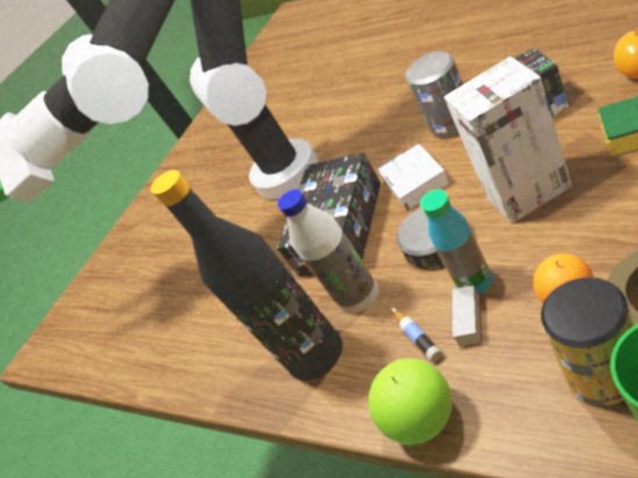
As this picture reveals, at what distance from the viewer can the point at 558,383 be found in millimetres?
620

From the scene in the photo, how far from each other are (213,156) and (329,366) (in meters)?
0.617

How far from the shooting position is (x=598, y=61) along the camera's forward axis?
916 mm

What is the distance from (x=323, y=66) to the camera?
130.6cm

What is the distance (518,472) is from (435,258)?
0.920 ft

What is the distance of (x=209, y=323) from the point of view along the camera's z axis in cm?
93.6

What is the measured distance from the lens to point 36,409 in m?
2.096

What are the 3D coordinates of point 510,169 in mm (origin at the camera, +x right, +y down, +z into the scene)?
(224, -82, 737)

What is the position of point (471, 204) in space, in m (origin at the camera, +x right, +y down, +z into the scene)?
(0.204, -0.046, 0.844)

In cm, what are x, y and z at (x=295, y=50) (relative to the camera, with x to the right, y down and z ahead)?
(-4.9, -41.2, 141.7)

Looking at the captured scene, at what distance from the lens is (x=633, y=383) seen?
0.524m

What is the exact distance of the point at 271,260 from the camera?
682mm

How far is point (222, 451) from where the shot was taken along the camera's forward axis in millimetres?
1628

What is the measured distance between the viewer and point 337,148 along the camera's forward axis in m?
1.083
